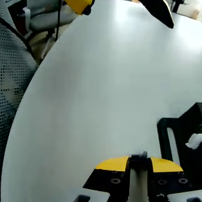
### Which one's further back, pixel (x=168, y=190) or the small dark rubber stopper at pixel (x=139, y=156)?
The small dark rubber stopper at pixel (x=139, y=156).

### camera to pixel (x=67, y=117) distance pls
14.7 cm.

### camera distance: pixel (x=174, y=83) less than pixel (x=128, y=46)? (yes/no)
Yes.

### what is distance of pixel (x=92, y=49) to the camera
22.9 cm.

### Is pixel (x=111, y=77) more remote from the camera than pixel (x=168, y=119)? (yes/no)
Yes.

